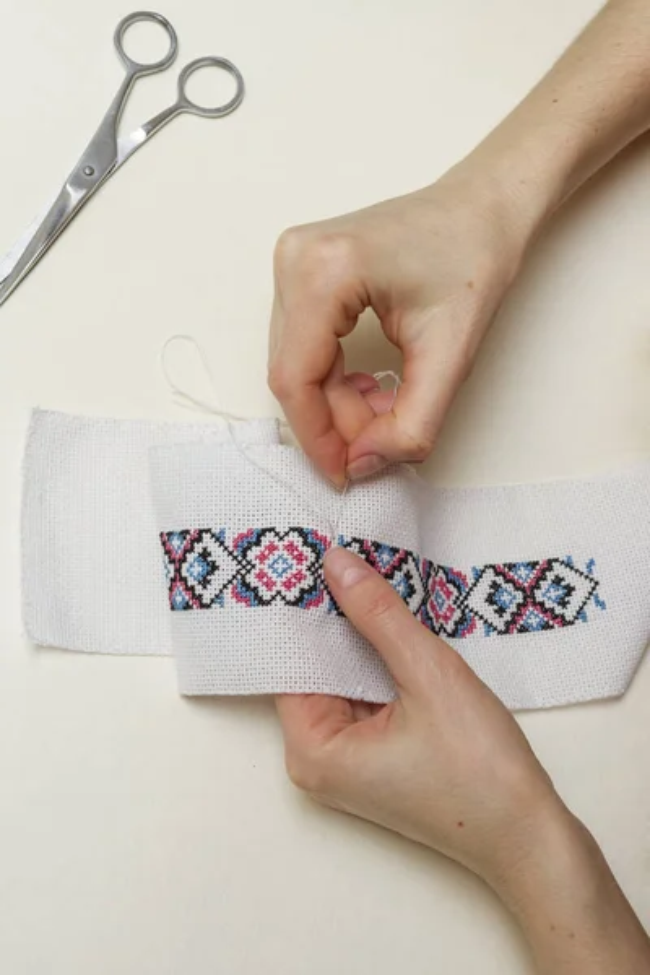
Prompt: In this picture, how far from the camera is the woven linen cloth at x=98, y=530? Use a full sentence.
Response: The woven linen cloth at x=98, y=530 has a depth from the camera of 59.3 cm.

